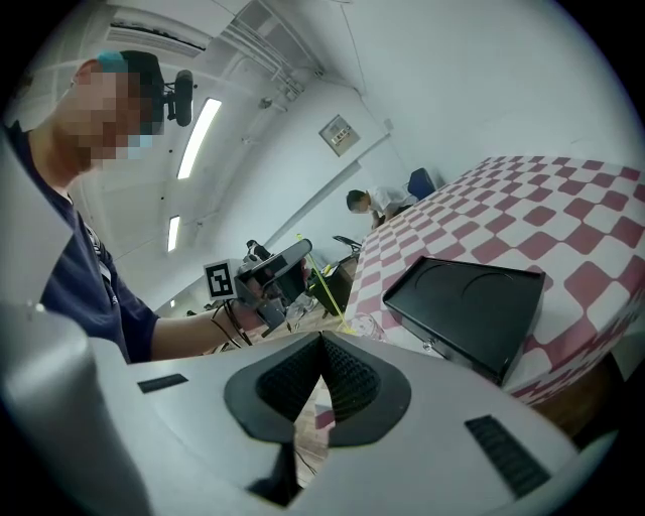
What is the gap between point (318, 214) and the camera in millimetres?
2945

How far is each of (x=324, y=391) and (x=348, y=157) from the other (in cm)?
278.5

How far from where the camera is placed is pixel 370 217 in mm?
2680

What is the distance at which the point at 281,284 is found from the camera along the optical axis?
0.277 meters

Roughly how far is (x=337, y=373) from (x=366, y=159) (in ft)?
9.008

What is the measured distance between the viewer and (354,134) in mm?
2022

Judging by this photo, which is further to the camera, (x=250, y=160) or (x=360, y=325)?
(x=250, y=160)

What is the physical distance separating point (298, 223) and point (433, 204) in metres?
2.752

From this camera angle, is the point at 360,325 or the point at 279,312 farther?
the point at 360,325

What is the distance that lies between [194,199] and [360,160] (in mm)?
3539

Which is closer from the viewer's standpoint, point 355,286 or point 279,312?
point 279,312

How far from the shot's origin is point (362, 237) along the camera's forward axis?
2.912 m

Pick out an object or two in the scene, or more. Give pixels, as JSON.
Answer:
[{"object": "stick", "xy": [334, 302]}, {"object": "cup", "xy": [368, 326]}]

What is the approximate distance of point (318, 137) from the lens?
2199 millimetres

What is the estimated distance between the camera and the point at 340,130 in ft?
6.732

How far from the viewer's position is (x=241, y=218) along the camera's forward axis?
11.341 ft

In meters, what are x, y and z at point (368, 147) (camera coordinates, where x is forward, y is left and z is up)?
(2.065, -0.727, 1.731)

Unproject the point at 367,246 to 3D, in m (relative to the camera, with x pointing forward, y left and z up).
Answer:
(0.861, -0.259, 0.059)
